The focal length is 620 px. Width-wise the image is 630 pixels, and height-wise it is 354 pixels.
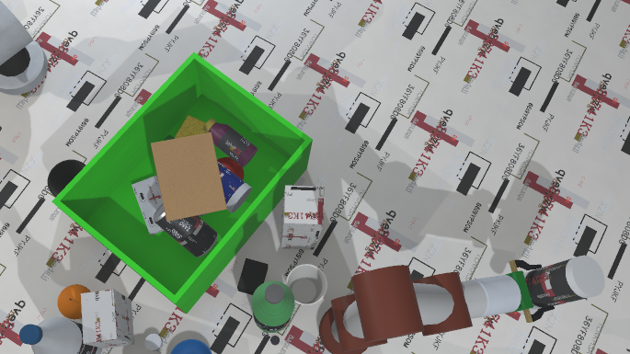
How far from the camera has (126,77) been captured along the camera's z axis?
1394mm

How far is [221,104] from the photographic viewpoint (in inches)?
53.27

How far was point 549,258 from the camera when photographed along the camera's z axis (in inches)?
52.61

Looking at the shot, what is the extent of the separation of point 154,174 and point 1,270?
367 mm

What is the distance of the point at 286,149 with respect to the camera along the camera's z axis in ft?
4.296

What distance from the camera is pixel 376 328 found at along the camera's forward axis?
0.803 metres

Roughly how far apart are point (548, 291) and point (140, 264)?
2.564 ft

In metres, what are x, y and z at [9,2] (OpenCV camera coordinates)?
(-0.715, -0.409, 1.432)

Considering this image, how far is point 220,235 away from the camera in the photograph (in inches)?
50.87

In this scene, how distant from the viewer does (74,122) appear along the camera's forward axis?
1350 mm

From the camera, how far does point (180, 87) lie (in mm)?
1265

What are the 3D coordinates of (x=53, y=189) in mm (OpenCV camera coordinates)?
(-527, 26, 1230)

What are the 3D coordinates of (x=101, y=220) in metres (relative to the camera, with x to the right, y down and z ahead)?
(-0.448, 0.091, 1.282)

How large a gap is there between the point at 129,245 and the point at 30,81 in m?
0.429

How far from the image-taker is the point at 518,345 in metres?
1.272

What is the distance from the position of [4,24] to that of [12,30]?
1.9 centimetres

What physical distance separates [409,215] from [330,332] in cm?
30.8
